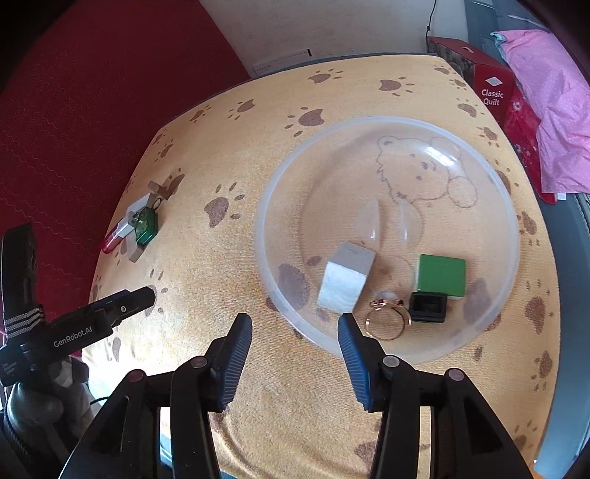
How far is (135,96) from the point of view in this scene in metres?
0.435

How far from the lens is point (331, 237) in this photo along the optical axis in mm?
202

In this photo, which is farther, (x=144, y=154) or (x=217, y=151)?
(x=144, y=154)

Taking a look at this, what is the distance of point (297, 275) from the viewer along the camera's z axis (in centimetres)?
20.1

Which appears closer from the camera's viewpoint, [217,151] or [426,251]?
[426,251]

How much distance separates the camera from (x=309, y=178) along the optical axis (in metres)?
0.229

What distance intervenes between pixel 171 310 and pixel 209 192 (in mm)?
165

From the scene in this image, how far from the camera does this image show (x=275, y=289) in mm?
168

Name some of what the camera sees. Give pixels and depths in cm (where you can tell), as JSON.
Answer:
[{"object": "clear bowl", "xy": [384, 122]}, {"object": "black box", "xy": [430, 308], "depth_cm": 13.4}, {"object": "gold ring", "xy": [387, 322]}]

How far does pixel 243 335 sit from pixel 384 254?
13.2cm

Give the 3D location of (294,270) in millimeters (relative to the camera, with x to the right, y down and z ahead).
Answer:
(-1, 10, 203)

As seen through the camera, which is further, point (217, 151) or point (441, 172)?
point (217, 151)

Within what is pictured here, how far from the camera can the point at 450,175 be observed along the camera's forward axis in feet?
0.585

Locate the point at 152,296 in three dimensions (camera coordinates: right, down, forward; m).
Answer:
(-0.125, 0.031, 0.167)

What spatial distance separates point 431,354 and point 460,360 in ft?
0.157

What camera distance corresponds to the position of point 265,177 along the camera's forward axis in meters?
0.257

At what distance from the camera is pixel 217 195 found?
27.9 centimetres

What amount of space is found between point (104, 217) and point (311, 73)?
57.7 centimetres
